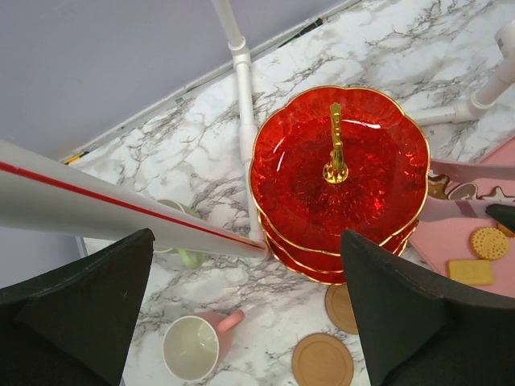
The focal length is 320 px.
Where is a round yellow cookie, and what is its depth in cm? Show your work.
Position in the image: (488, 241)
Edges: (489, 227), (489, 260)
Apparent span = 260 − 227 = 33 px
Physical span ≈ 4.7 cm
Distance from the camera = focal length × physical span / apparent span = 320 × 4.7 / 33 = 45.6 cm
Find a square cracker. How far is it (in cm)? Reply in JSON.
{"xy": [471, 273], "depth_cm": 45.0}
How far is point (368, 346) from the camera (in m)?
0.112
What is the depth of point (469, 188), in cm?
47.7
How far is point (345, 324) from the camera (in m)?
0.473
